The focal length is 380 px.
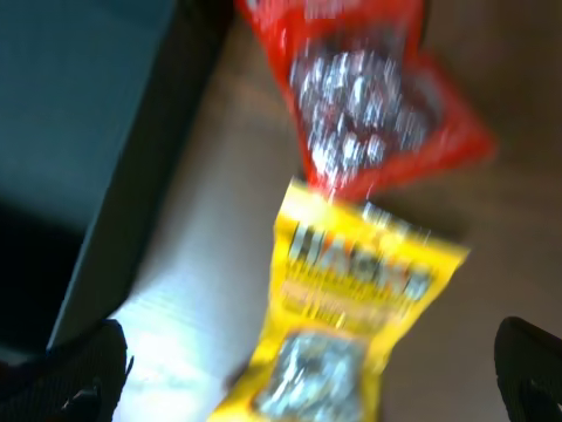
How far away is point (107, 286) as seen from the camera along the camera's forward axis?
0.215 m

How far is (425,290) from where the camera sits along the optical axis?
229mm

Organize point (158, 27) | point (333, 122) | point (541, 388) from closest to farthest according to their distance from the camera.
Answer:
point (541, 388) < point (333, 122) < point (158, 27)

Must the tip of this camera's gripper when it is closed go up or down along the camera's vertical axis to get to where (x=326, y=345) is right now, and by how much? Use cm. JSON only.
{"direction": "down", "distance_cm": 4.4}

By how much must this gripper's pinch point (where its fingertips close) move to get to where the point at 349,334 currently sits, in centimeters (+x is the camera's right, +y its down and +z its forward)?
(3.4, 3.8, 12.5)

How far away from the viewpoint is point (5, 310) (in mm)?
210

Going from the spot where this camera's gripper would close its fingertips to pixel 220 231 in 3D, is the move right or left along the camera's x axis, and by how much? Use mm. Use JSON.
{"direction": "left", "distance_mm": 45}

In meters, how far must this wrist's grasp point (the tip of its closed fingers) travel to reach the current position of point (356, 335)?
0.138

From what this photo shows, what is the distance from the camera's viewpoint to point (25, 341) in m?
0.192

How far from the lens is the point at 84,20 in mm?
235

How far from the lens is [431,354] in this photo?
259mm

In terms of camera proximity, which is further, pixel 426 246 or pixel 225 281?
pixel 225 281

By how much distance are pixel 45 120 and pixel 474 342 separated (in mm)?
319

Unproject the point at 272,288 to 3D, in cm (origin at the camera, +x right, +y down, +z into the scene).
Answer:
(-0.5, 4.7, 23.2)

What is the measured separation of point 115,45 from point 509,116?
0.252 m

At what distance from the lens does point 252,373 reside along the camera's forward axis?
0.817 ft

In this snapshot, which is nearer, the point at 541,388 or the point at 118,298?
the point at 541,388

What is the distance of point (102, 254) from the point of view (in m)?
0.193

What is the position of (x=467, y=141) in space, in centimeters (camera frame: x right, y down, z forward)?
(10.6, -3.9, 20.8)

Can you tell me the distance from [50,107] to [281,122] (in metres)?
0.143

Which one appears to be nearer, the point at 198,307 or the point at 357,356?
the point at 357,356

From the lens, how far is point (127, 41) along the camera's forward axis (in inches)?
9.29

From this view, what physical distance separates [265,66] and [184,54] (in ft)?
0.200

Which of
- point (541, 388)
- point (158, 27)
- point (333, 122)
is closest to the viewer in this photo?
point (541, 388)

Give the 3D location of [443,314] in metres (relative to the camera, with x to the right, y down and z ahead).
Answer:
(0.112, 0.071, 0.255)

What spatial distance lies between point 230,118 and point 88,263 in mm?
117

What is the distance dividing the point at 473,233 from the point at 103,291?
0.229m
